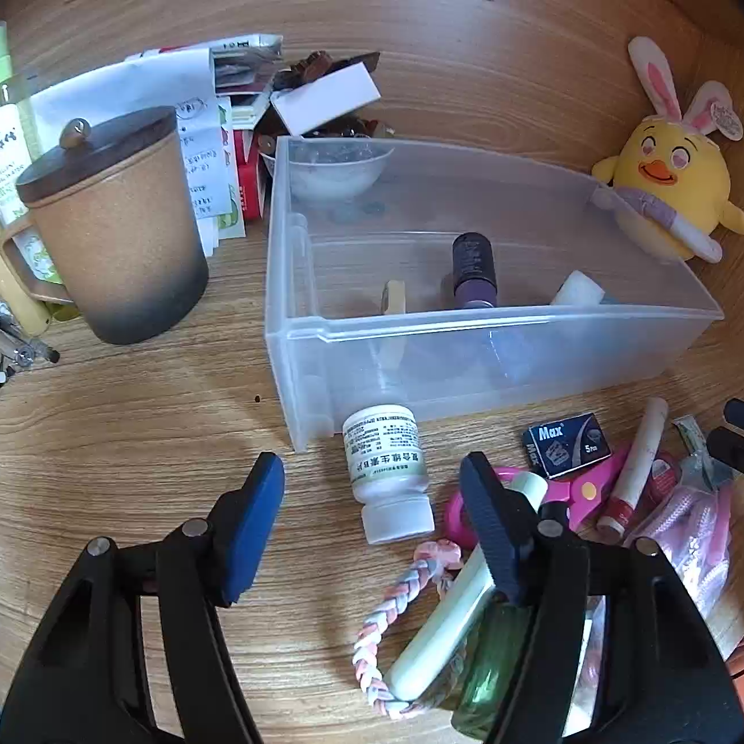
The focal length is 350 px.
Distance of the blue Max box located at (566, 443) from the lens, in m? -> about 0.152 metres
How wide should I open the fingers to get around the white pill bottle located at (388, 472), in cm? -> about 2.8 centimetres
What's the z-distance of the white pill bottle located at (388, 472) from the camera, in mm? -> about 118 millimetres
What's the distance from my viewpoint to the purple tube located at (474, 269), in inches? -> about 7.4 inches
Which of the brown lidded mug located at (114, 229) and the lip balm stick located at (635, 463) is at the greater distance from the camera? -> the lip balm stick
